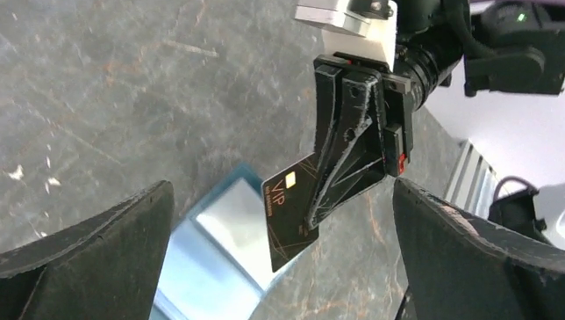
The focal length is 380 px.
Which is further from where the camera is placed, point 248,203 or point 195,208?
point 248,203

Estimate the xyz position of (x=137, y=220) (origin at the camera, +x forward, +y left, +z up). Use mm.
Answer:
(113, 43, -18)

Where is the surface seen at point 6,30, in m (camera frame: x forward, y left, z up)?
(0.328, 0.243, 0.114)

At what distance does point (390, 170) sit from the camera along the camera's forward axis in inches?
12.35

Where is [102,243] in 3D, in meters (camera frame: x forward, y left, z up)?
(0.093, 0.043, -0.020)

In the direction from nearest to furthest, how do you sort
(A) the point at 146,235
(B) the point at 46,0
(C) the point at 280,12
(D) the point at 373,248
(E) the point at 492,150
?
(A) the point at 146,235 < (B) the point at 46,0 < (D) the point at 373,248 < (C) the point at 280,12 < (E) the point at 492,150

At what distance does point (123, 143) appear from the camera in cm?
34.5

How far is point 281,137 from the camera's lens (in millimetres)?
461

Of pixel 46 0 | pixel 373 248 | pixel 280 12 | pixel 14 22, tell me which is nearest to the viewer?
pixel 14 22

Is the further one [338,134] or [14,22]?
[14,22]

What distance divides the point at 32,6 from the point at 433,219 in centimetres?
40.4

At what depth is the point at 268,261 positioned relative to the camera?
36.4 centimetres

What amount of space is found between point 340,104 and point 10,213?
0.829 feet

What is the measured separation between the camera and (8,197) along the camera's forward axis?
27.8cm

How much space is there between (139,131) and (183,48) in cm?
12.9

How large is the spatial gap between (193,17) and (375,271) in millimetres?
381

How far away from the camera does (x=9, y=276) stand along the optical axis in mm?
64

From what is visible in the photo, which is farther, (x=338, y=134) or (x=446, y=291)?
(x=338, y=134)

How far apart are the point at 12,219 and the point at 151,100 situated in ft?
0.53

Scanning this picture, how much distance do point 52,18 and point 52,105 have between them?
0.10 m

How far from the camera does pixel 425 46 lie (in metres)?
0.31

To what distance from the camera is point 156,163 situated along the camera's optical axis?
1.166ft

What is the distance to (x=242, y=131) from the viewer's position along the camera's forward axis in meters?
0.43
